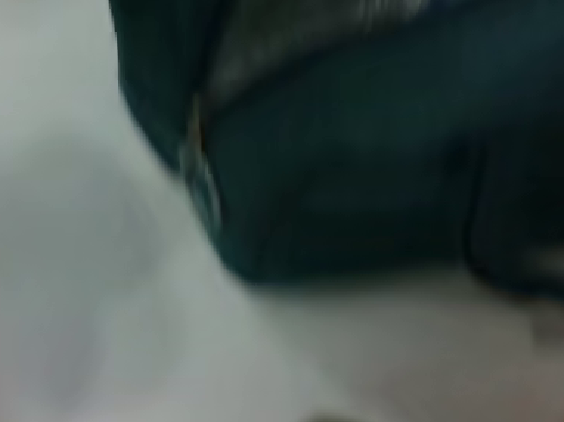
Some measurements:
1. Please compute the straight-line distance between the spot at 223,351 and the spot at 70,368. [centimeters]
7.8 centimeters
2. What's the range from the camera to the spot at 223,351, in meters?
0.412 meters
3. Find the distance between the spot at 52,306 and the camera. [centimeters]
45.6 centimeters
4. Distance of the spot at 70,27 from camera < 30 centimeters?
no
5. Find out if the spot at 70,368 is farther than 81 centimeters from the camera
no
